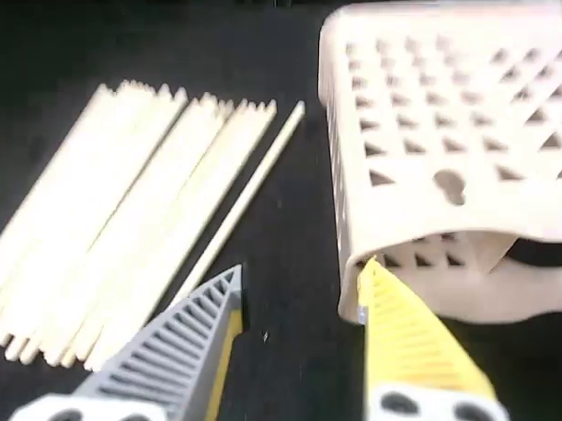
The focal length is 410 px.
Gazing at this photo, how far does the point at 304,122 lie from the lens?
29.4 centimetres

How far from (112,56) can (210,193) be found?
0.177m

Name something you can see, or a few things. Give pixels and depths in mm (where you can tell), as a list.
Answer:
- chopsticks (122, 220): 252 mm
- basket (462, 154)

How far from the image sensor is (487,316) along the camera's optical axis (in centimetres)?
20.6

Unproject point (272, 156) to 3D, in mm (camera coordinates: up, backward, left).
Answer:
(36, -276, 6)

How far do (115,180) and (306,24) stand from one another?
0.701 feet

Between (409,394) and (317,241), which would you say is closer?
(409,394)

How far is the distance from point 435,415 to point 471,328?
14.9cm

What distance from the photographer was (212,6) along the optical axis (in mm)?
386

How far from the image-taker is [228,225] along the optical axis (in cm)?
24.6

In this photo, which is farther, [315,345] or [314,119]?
[314,119]

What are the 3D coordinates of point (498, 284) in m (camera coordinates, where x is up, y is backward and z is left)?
(-0.038, -0.214, -0.111)

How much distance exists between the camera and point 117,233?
247 mm

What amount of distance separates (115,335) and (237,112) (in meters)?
0.171

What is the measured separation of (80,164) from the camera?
0.919 feet

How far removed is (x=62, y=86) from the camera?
32.9cm

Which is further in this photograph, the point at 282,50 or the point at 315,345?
the point at 282,50

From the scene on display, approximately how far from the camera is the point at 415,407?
75 millimetres
